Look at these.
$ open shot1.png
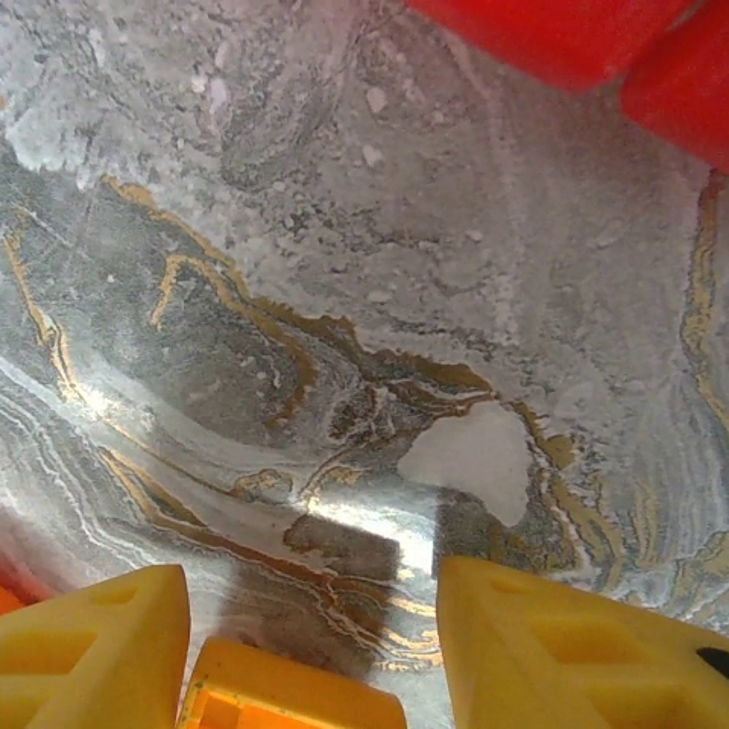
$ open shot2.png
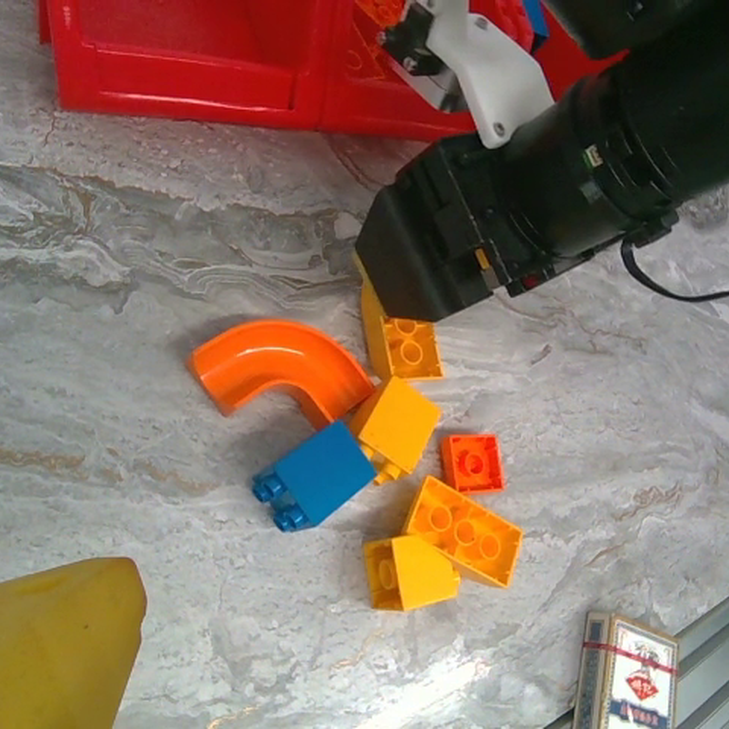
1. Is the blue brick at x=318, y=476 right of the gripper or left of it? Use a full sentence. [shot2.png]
Relative to the end effector, the blue brick at x=318, y=476 falls on the left.
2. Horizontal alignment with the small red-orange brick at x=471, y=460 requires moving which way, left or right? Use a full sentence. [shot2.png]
The small red-orange brick at x=471, y=460 lies to the gripper's right.
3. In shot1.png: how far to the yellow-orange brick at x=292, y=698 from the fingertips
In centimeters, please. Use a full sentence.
The yellow-orange brick at x=292, y=698 lies roughly 1.6 cm from the fingertips.
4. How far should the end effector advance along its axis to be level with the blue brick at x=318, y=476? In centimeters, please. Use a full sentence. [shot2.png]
The fingertips would come level with the blue brick at x=318, y=476 after a forward move of 14.1 cm.
